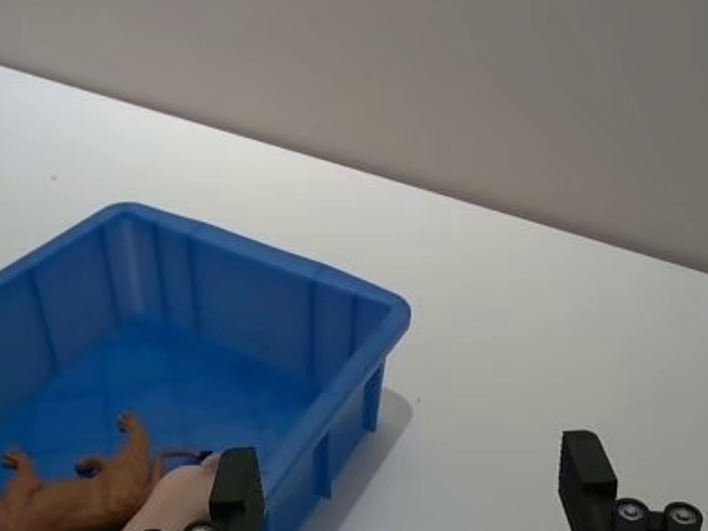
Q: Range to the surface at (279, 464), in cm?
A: 25.8 centimeters.
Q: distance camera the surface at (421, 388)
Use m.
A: 0.393 meters.
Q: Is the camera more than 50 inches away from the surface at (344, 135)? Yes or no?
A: No.
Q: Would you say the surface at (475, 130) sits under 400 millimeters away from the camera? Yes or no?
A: No.
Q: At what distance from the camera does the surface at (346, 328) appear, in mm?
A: 356 millimeters.
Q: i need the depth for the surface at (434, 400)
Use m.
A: 0.386 meters.
